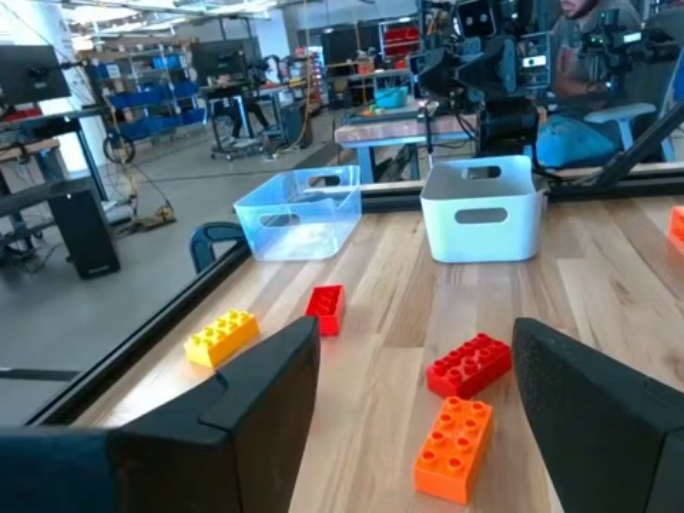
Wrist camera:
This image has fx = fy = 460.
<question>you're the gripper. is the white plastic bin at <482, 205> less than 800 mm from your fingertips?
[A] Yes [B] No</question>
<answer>A</answer>
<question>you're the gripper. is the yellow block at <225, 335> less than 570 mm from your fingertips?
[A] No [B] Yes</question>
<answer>B</answer>
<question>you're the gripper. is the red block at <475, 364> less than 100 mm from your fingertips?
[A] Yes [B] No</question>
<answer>B</answer>
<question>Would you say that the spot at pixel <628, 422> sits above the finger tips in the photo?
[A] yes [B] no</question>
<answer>B</answer>
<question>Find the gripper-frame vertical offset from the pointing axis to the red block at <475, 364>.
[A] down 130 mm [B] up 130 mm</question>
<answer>A</answer>
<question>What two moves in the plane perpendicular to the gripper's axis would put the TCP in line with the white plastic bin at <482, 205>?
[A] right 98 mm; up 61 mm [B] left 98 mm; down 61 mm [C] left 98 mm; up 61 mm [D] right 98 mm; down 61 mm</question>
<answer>D</answer>
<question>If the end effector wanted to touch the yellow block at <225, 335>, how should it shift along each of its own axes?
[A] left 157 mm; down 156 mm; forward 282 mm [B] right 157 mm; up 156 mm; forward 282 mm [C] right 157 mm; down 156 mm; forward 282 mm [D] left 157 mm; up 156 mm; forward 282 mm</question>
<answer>A</answer>
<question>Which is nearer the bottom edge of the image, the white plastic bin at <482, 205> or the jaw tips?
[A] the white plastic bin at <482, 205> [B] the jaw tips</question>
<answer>B</answer>
